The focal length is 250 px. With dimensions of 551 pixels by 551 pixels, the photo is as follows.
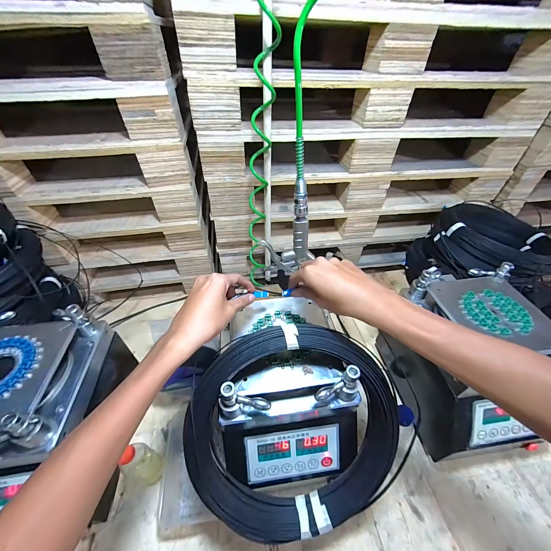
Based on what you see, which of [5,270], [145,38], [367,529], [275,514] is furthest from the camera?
[5,270]

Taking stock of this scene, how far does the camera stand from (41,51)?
88.4cm

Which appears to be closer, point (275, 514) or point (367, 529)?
point (275, 514)

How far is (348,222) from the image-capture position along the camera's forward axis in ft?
2.900

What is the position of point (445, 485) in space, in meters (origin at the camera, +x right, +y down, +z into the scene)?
(0.332, 0.411, 0.484)

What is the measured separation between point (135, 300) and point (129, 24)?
0.693 meters

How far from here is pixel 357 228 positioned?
0.901 metres

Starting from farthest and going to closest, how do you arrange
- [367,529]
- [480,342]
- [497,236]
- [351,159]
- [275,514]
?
[497,236], [351,159], [367,529], [275,514], [480,342]

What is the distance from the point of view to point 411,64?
602 mm

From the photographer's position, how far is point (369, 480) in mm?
378

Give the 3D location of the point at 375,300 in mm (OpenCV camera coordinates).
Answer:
(119, 30, 296)

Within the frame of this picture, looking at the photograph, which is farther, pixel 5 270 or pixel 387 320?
pixel 5 270

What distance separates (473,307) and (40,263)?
1023 millimetres

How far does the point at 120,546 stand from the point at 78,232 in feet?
2.578

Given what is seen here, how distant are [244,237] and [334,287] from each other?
58.8 cm

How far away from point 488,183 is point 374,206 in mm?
402

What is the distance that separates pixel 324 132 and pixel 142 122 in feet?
1.527

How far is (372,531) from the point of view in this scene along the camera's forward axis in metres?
0.444

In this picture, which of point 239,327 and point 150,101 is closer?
point 239,327

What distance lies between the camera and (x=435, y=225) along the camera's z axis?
83.1 centimetres

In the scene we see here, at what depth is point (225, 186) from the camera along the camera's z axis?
0.733m

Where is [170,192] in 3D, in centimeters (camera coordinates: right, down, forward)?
(-30.9, -24.4, 73.2)

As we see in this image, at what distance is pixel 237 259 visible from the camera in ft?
2.998
